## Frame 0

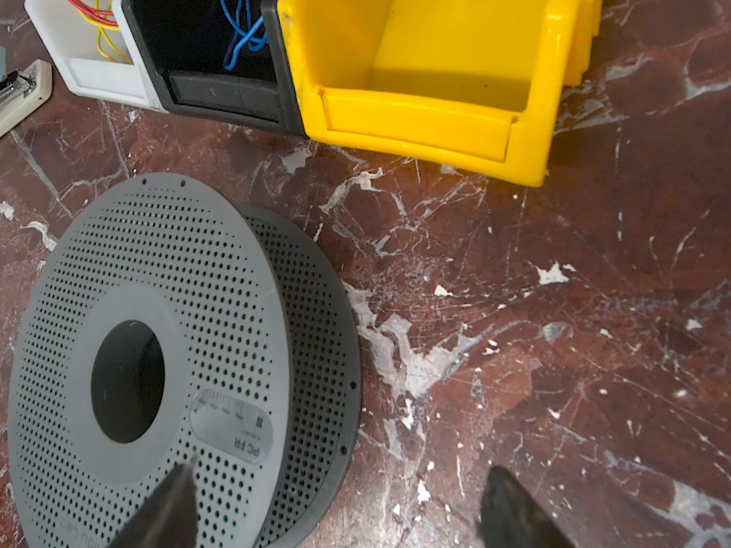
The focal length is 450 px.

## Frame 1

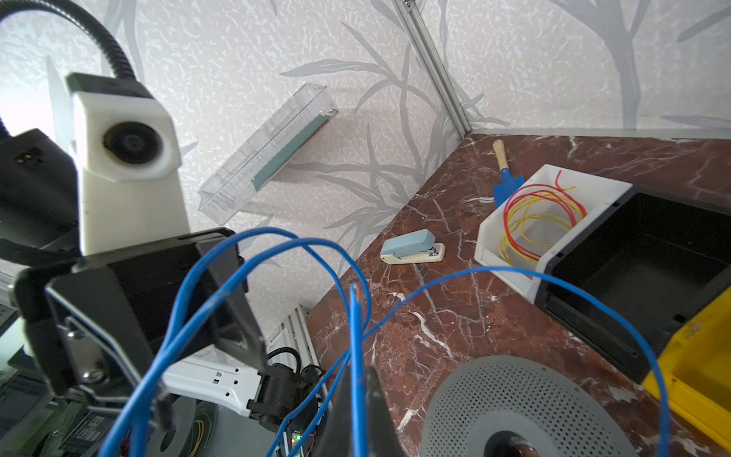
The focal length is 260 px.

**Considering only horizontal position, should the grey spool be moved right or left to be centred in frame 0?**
right

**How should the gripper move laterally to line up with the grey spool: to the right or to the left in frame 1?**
right

